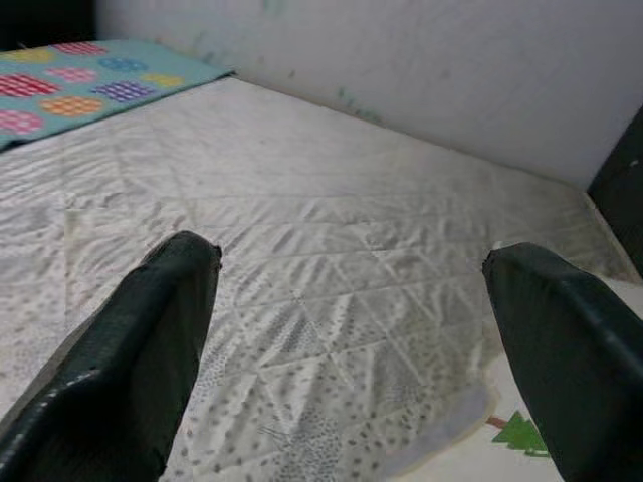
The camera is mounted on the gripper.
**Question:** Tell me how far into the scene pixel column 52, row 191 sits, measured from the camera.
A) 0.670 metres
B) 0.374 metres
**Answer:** A

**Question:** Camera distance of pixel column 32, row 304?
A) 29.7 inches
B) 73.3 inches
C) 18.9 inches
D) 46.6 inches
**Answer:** C

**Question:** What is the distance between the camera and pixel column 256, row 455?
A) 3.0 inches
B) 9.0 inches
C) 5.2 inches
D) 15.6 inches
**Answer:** D

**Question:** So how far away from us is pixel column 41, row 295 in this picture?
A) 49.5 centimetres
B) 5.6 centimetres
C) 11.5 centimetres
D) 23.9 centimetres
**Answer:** A

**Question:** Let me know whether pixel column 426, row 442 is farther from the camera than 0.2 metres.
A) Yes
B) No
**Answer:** A

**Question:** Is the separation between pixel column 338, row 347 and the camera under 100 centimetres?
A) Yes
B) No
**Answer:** A

